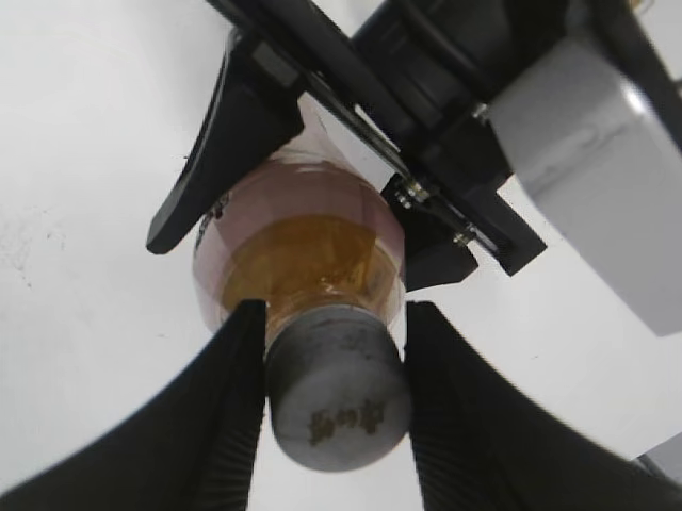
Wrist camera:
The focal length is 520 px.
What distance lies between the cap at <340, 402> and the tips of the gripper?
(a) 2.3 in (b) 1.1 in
b
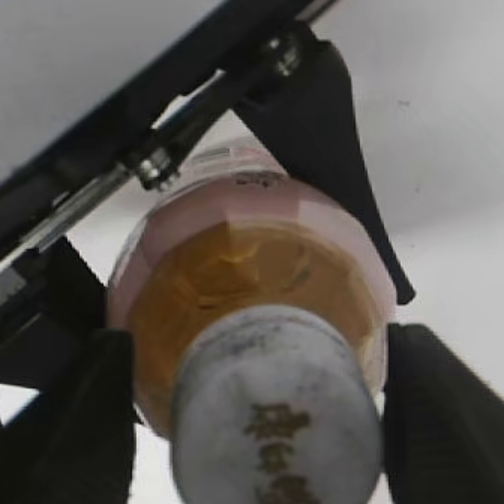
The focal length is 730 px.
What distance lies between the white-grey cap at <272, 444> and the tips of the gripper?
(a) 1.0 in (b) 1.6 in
a
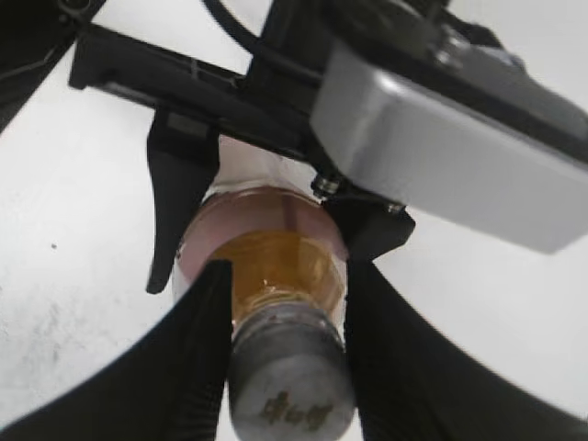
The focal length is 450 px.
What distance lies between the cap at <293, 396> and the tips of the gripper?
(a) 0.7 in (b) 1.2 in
b
